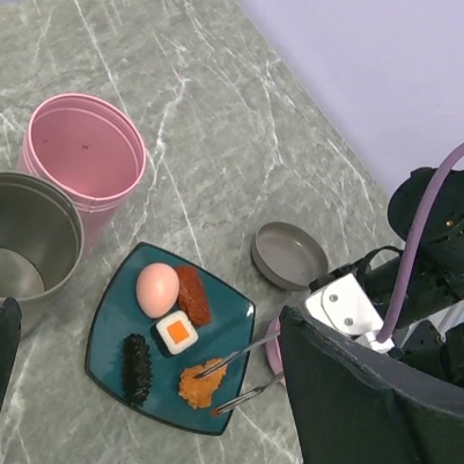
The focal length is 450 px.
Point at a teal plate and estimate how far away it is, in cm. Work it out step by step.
Pixel: (119, 318)
Endpoints: (97, 308), (245, 371)
Span in the image = √((245 − 97)² + (371 − 308)²) = 161 px
Actual span ≈ 18.9 cm
Depth = focal length × actual span ÷ span in the image = 450 × 18.9 ÷ 161 = 52.8 cm
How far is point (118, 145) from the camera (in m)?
0.441
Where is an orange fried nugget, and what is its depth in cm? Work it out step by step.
Pixel: (197, 391)
Endpoints: (183, 372), (217, 388)
Span in the image = √((217 − 183)² + (388 − 372)²) = 38 px
Actual span ≈ 4.1 cm
Depth = focal length × actual span ÷ span in the image = 450 × 4.1 ÷ 38 = 48.6 cm
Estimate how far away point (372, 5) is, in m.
0.744
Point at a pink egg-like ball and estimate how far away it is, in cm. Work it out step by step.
Pixel: (159, 278)
Endpoints: (157, 263), (157, 317)
Span in the image = 317 − 263 = 54 px
Actual span ≈ 5.9 cm
Depth = focal length × actual span ÷ span in the image = 450 × 5.9 ÷ 54 = 49.2 cm
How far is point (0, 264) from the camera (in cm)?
46.7
